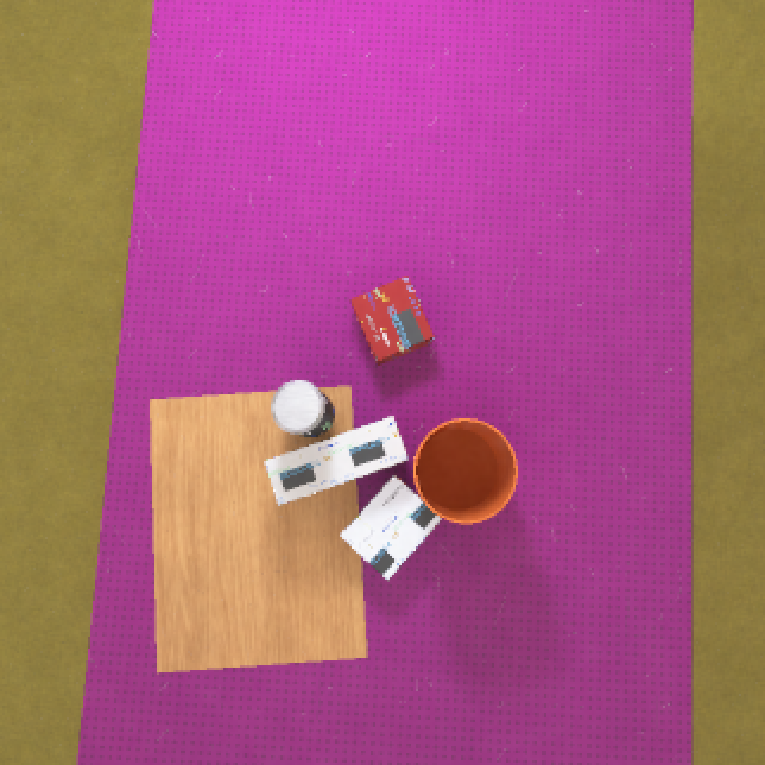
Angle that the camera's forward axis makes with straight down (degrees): 6 degrees
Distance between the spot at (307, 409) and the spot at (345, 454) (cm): 8.2 cm
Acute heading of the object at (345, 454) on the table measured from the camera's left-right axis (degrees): 19 degrees
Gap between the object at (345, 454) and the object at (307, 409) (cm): 1.0 cm
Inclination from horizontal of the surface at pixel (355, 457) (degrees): 0 degrees
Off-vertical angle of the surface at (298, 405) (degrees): 90 degrees
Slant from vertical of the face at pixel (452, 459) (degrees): 90 degrees
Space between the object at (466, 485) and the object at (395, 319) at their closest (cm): 9.4 cm
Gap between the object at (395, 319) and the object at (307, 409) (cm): 6.6 cm
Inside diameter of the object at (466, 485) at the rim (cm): 9.7 cm
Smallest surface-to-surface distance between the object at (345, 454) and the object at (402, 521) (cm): 1.0 cm
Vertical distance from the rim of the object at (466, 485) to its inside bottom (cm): 12.4 cm
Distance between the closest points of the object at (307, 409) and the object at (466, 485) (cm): 9.9 cm
